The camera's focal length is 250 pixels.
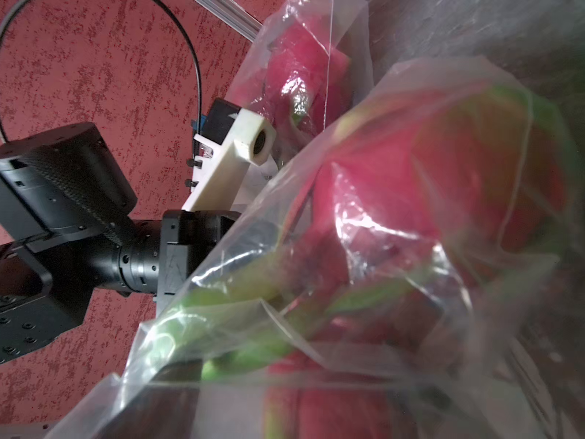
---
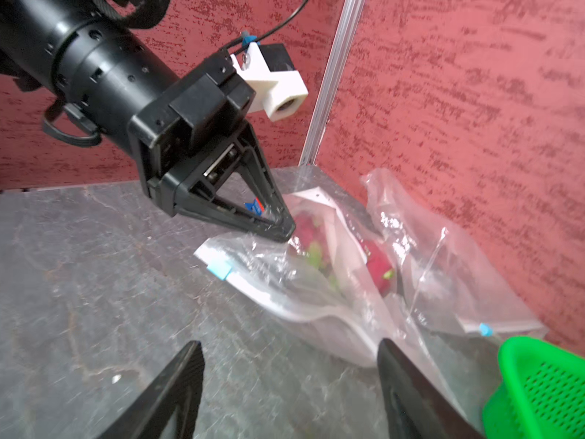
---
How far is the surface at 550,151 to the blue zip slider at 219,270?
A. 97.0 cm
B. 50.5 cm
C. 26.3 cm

B.

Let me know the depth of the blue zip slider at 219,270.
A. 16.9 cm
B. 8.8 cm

A.

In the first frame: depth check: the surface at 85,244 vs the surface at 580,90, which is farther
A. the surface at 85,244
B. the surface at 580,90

A.

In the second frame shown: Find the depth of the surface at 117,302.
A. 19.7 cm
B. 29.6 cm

B.

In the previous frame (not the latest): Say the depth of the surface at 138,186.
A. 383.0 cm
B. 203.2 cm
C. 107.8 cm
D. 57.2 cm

D.

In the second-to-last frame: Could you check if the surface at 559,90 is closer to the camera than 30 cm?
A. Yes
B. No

A.

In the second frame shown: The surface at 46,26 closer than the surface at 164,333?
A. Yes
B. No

A.

